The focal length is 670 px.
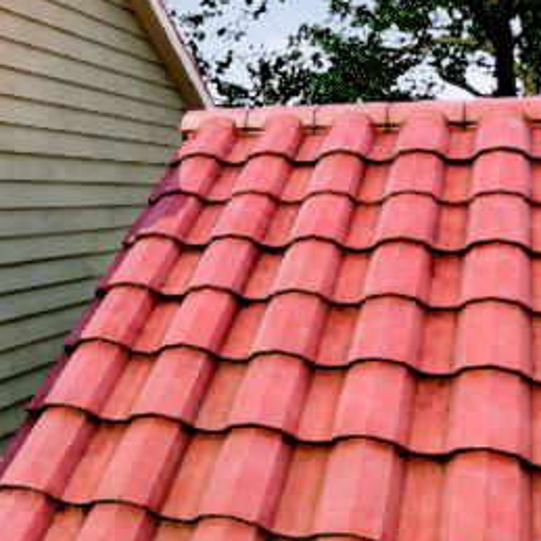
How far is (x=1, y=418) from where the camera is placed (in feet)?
20.7

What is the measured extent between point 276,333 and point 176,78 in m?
5.75

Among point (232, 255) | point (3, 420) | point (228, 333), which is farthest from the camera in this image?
point (3, 420)

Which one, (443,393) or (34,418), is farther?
(34,418)

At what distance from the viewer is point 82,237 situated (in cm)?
716

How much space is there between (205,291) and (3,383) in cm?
307

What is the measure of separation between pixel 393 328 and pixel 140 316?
5.06 feet

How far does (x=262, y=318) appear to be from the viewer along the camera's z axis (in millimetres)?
3930

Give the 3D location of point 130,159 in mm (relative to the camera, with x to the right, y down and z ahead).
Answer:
(-1594, -1321, 7832)

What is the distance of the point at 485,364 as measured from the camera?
10.6 feet

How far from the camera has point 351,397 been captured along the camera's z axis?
335cm

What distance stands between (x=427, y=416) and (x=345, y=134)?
225 cm

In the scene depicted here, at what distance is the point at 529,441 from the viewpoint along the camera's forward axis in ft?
9.88

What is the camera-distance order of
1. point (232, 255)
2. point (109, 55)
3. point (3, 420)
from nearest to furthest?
point (232, 255)
point (3, 420)
point (109, 55)

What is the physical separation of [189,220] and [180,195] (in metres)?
0.25

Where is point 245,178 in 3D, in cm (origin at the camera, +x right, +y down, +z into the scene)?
(-16, -67, 471)

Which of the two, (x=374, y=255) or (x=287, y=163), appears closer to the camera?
(x=374, y=255)

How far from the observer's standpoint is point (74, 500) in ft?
11.5

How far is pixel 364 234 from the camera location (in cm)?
414

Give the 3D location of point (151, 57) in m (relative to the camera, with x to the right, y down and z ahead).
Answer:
(-1.44, -2.64, 8.10)

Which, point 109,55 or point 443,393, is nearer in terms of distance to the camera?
point 443,393

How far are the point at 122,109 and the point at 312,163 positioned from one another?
363 centimetres

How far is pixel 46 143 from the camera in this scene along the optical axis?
654 centimetres
